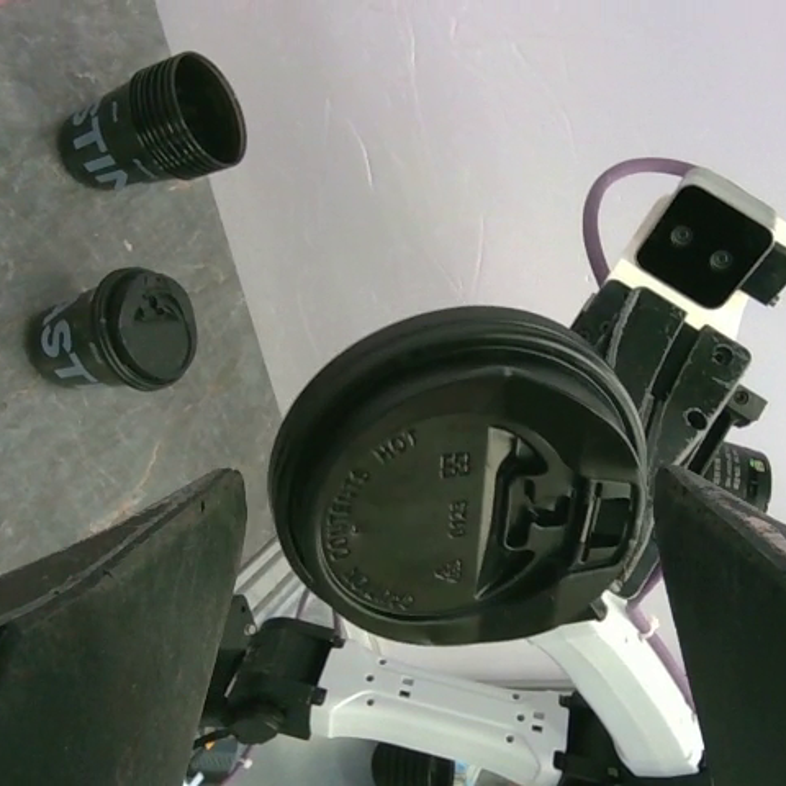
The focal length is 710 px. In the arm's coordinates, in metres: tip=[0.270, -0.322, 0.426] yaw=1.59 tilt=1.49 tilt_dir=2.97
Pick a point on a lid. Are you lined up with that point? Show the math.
Lid: pixel (146, 307)
Where the gripper would land if lowered vertically: (387, 492)
Gap right in the picture ≈ 0.172 m, after correcting for the viewing angle (in raw pixels, the point is left of the landing spot)
Gap up in the picture ≈ 0.237 m
Picture right, in the arm's axes = (cos(yaw), sin(yaw)) = (cos(1.59), sin(1.59)) = (-0.019, 1.000)
Picture up, in the arm's axes = (-sin(yaw), cos(yaw)) = (-1.000, -0.019)
Move = gap right × picture right + gap up × picture up = 0.172 × (-0.019, 1.000) + 0.237 × (-1.000, -0.019) = (-0.240, 0.167) m
New position = tip + move = (0.270, -0.322) + (-0.240, 0.167) = (0.030, -0.155) m
Length of the move = √((-0.240)² + 0.167²) = 0.292 m
Lined up (within 0.02 m)? 0.292 ≥ 0.02, so no
